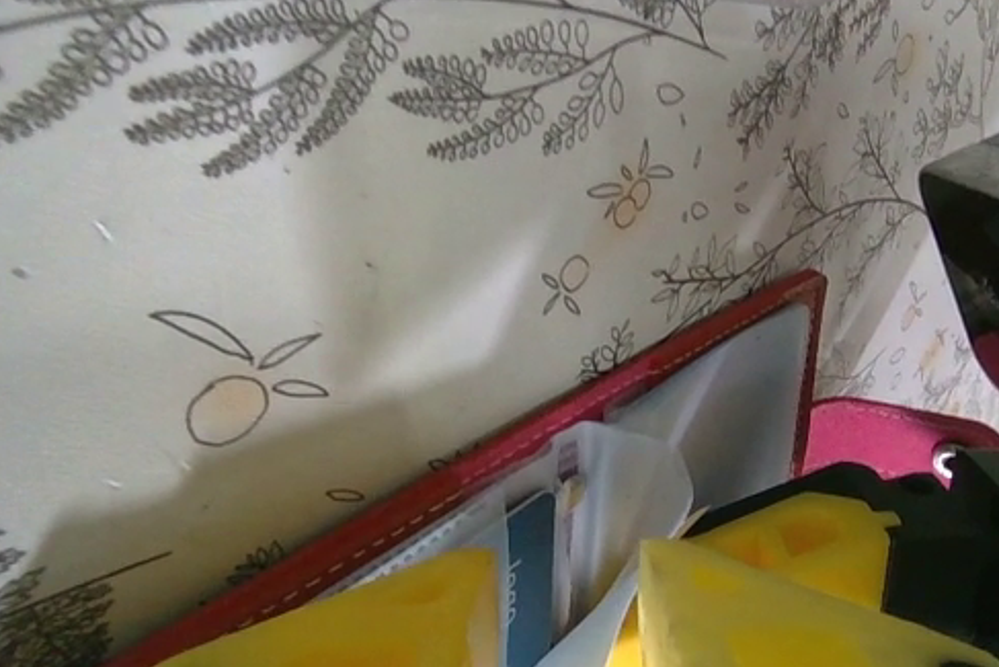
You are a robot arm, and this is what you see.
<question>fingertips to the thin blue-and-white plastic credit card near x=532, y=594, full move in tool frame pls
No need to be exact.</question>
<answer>left: 5 millimetres, down: 25 millimetres and forward: 22 millimetres</answer>
